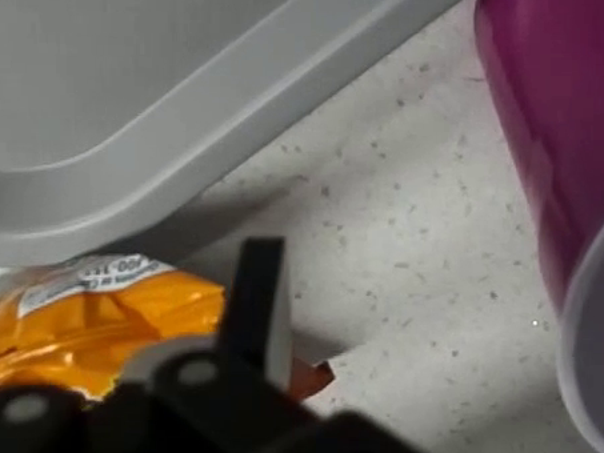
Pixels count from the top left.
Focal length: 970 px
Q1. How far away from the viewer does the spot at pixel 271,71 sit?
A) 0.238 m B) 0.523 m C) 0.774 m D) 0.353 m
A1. A)

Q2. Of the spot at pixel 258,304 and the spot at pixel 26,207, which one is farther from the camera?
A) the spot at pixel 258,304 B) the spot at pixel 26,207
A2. B)

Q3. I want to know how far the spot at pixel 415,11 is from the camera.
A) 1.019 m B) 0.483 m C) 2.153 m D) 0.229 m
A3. D)

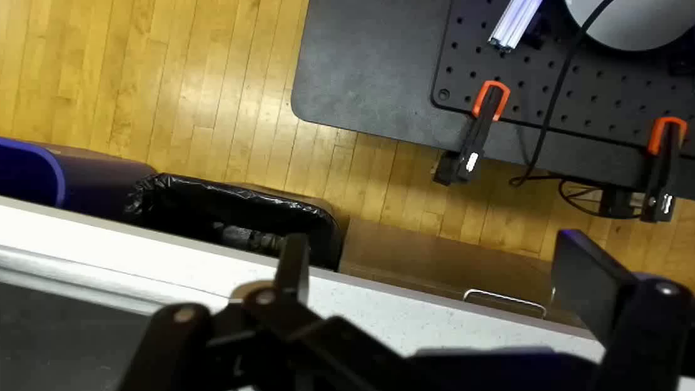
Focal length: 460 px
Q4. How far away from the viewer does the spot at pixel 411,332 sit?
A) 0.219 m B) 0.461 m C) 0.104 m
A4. B)

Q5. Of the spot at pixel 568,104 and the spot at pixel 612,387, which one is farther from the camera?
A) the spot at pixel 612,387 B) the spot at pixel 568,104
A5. B)

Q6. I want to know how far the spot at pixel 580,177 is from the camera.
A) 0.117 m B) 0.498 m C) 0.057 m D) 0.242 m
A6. B)

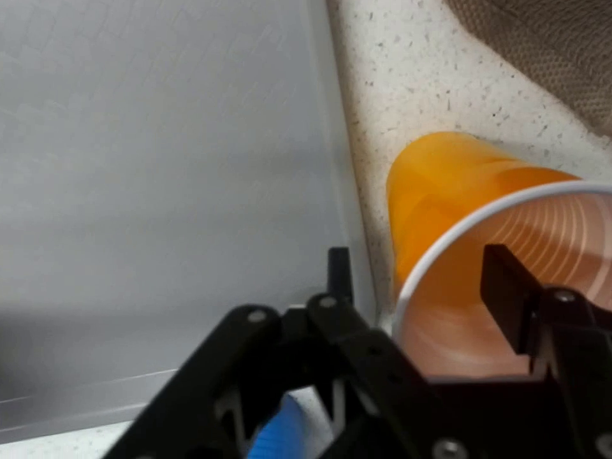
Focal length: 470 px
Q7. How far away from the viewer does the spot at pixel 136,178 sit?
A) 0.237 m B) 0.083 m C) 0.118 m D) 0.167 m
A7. A)

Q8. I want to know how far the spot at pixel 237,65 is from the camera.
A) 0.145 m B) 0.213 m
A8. B)

